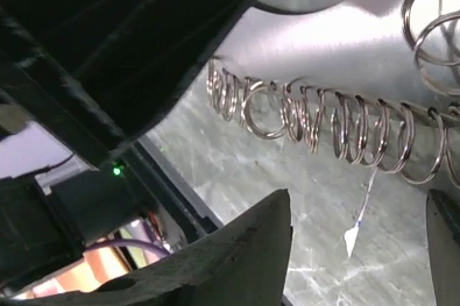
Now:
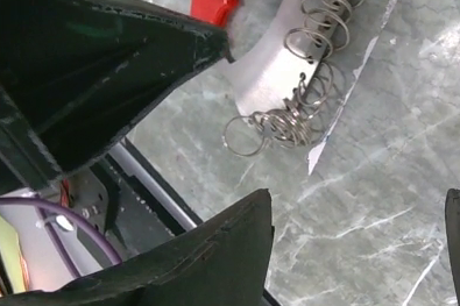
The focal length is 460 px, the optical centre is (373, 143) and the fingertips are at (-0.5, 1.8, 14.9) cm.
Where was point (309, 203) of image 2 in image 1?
[354, 284]
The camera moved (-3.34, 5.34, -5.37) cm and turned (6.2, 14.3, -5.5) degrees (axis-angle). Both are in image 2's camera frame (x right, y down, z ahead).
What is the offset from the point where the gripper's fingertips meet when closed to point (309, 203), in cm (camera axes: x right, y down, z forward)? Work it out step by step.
Match in image 1: (354, 284)
Lens distortion: small
With the camera's turn undone = (354, 284) rotated by (-6.2, -14.3, 5.5) degrees = (214, 341)
Shift in y = 341 − 203 = 138 px
Pixels from centre = 341 − 143 = 198 px
Depth = (focal length × move down − pixels from centre × move ahead) / shift = (460 × 5.34 − 198 × (-5.37)) / 138 = (2456.4 − (-1063.26)) / 138 = 3519.66 / 138 = 25.5 cm
Right of the camera = (x − centre x) × depth / focal length = (309 − 373) × 25.5 / 460 = -3.5 cm
Down from the camera = (y − centre y) × depth / focal length = (203 − 143) × 25.5 / 460 = 3.3 cm
Offset = (right, down, depth) − fingertips = (-3.5, 3.3, 25.5) − (-0.5, 1.8, 14.9) = (-3.0, 1.5, 10.6) cm
Between the fingers? no
